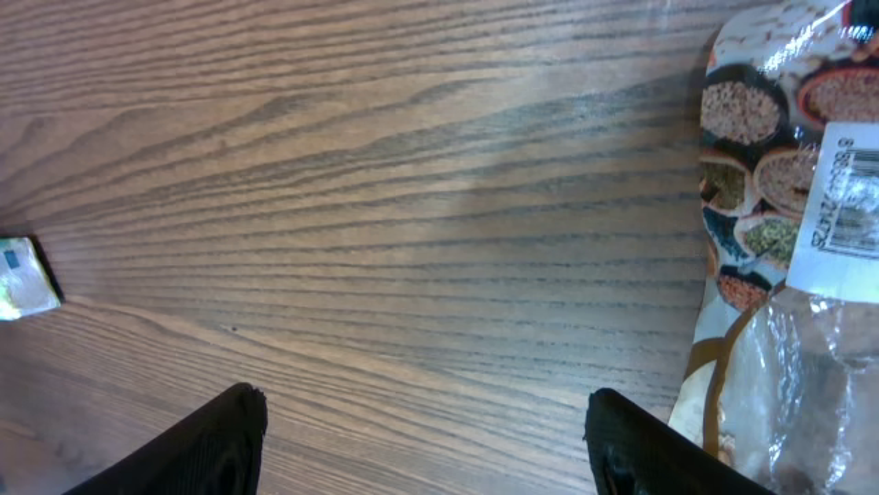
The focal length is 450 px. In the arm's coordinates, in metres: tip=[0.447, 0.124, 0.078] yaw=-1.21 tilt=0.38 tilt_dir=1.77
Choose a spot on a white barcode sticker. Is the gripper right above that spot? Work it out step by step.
White barcode sticker: at (834, 266)
Going straight down, the gripper lands at: (519, 265)
Gap right in the image ~ 0.078 m
Gap up in the image ~ 0.026 m
Image right, in the arm's axes = (cos(yaw), sin(yaw)) = (cos(-1.21), sin(-1.21)) = (0.353, -0.936)
Image up, in the arm's axes = (-sin(yaw), cos(yaw)) = (0.936, 0.353)
Move = gap right * image right + gap up * image up = 0.078 * (0.353, -0.936) + 0.026 * (0.936, 0.353) = (0.052, -0.064) m
Goal = tip + move = (0.447, 0.124) + (0.052, -0.064) = (0.499, 0.060) m
Length of the move = sqrt(0.052**2 + (-0.064)**2) = 0.082 m
Lined up (within 0.02 m)? 0.082 >= 0.02, so no
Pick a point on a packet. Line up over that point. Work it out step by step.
Packet: at (29, 296)
Going straight down, the gripper lands at: (519, 265)
Gap right in the image ~ -0.327 m
Gap up in the image ~ -0.073 m
Image right, in the arm's axes = (cos(yaw), sin(yaw)) = (cos(-1.21), sin(-1.21)) = (0.353, -0.936)
Image up, in the arm's axes = (-sin(yaw), cos(yaw)) = (0.936, 0.353)
Move = gap right * image right + gap up * image up = -0.327 * (0.353, -0.936) + (-0.073) * (0.936, 0.353) = (-0.184, 0.280) m
Goal = tip + move = (0.447, 0.124) + (-0.184, 0.280) = (0.263, 0.404) m
Length of the move = sqrt((-0.184)**2 + 0.280**2) = 0.335 m
Lined up already (within 0.02 m)? 0.335 >= 0.02, so no
